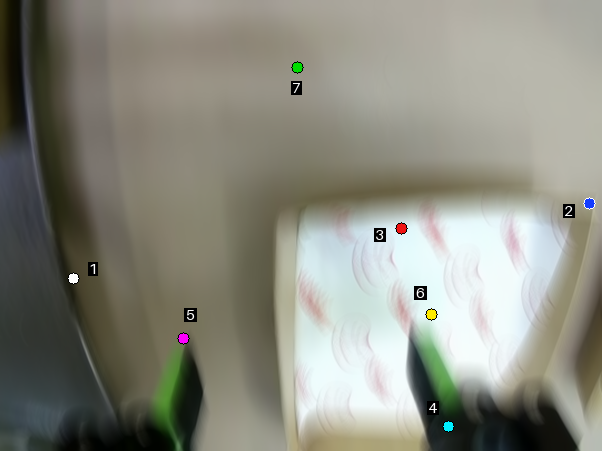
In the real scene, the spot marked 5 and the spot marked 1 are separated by six centimetres, point to point.
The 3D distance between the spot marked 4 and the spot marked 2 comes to sixteen centimetres.
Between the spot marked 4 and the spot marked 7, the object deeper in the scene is the spot marked 7.
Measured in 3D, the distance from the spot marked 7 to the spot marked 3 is eight centimetres.
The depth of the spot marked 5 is eighteen centimetres.
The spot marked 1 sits seventeen centimetres from the camera.
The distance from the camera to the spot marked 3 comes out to seventeen centimetres.
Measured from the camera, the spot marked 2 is seventeen centimetres away.
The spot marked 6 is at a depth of nineteen centimetres.
